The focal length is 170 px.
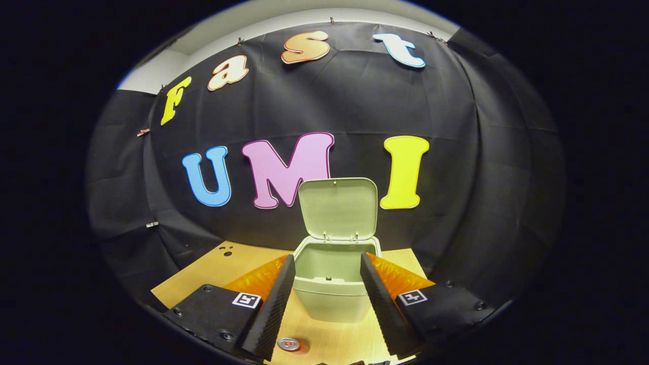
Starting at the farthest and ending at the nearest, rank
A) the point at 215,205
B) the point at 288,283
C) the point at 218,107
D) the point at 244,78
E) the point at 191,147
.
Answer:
the point at 215,205 > the point at 191,147 > the point at 218,107 > the point at 244,78 > the point at 288,283

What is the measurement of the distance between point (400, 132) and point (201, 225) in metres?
1.087

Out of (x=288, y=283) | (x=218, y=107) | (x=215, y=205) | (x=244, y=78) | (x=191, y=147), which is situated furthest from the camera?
(x=215, y=205)

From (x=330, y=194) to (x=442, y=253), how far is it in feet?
2.284

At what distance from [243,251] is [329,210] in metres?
0.673

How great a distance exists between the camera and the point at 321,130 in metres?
0.483

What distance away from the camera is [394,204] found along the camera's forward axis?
532 millimetres

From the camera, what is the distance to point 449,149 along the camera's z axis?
1.399 feet

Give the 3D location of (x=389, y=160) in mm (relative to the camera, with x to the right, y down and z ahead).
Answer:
(205, -100, 481)

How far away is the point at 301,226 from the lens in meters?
0.646

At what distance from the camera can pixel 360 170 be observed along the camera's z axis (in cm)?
51.0

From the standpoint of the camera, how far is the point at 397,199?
1.718ft

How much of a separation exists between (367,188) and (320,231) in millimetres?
182

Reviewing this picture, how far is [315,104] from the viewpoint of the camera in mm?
457

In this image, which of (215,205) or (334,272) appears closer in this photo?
(334,272)

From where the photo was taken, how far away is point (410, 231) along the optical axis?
1.932ft

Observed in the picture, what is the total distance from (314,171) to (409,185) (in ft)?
1.071

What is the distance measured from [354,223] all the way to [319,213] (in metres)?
0.090

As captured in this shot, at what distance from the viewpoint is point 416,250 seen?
616mm

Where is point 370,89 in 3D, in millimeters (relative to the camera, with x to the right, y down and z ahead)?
(147, -360, 414)

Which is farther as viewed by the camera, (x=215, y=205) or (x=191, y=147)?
(x=215, y=205)

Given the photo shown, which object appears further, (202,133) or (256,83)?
(202,133)

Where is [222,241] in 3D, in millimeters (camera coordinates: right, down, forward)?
(-639, 374, 823)
